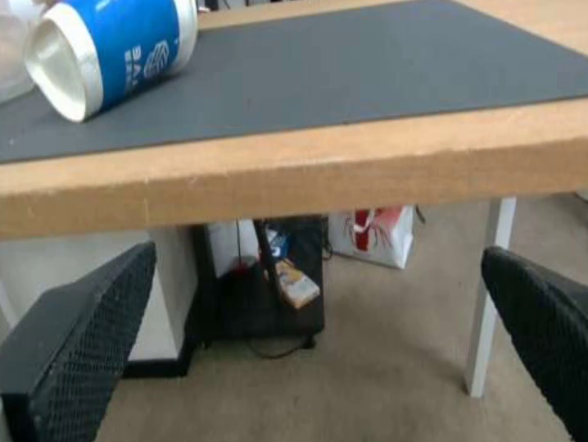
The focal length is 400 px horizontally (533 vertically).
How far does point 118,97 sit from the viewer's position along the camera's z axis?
11.50 inches

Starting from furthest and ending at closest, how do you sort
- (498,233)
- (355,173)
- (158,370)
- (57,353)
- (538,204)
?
(538,204), (158,370), (498,233), (355,173), (57,353)

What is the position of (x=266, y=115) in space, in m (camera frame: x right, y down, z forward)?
(-0.017, -0.047, 0.243)

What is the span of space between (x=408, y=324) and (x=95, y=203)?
112.5 cm

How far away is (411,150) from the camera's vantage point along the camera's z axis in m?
0.180

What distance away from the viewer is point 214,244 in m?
1.187

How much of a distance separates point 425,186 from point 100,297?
5.60 inches

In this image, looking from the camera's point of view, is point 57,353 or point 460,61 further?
point 460,61

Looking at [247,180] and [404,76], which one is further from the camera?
[404,76]

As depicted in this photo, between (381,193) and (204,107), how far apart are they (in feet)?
0.472

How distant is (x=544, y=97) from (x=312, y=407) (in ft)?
2.978

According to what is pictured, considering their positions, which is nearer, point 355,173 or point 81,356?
point 81,356

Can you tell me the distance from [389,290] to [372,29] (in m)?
0.991

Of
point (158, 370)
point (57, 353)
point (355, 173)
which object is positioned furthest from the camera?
point (158, 370)

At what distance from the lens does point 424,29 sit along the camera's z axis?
0.380 metres

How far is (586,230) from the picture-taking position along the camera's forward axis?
4.831 feet

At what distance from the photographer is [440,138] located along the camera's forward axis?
0.606ft

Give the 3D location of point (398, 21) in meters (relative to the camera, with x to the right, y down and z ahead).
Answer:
(0.112, -0.159, 0.434)

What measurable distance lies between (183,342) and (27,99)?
0.864m

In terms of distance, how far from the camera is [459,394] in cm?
100.3

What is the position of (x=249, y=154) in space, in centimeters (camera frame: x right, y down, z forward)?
(-2.2, -2.4, 19.9)

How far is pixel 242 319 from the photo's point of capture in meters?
1.170

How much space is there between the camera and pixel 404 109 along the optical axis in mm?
217
